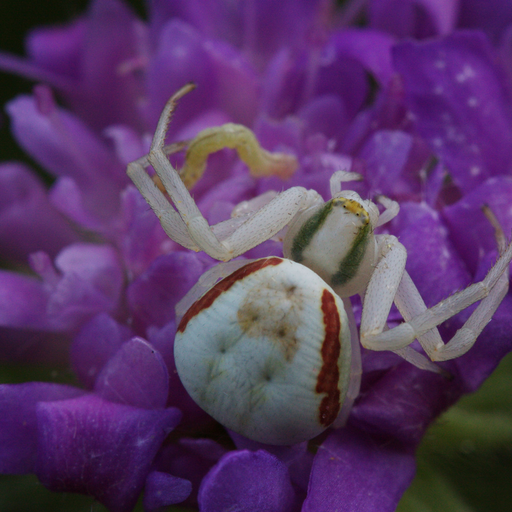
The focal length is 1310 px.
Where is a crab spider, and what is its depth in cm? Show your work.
Position in the image: (297, 298)
Edges: (127, 173), (442, 372)
Apparent size = sqrt((442 - 127)**2 + (372 - 173)**2) = 373 px
Physical size ~ 1.5 cm
Depth = focal length * physical size / apparent size = 1310 * 1.5 / 373 = 5.3 cm
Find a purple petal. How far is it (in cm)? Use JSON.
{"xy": [462, 106], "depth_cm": 5.9}
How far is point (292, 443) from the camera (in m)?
0.053
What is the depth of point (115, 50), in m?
0.066
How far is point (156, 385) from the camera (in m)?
0.053
